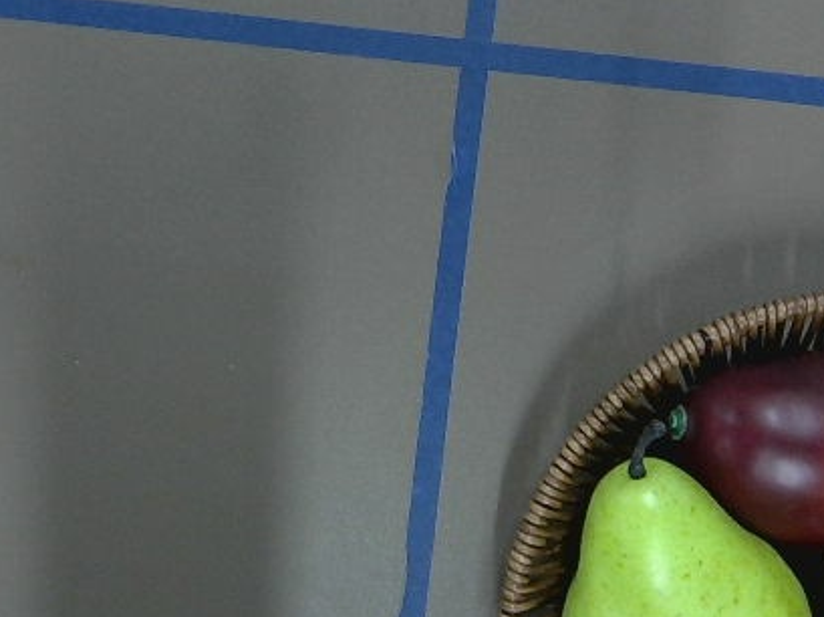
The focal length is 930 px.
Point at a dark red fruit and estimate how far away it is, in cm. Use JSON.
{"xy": [794, 438], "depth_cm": 27.7}
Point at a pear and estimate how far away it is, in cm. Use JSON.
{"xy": [683, 611], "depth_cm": 26.6}
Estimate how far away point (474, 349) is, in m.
0.337
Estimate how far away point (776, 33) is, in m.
0.331
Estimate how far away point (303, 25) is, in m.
0.331
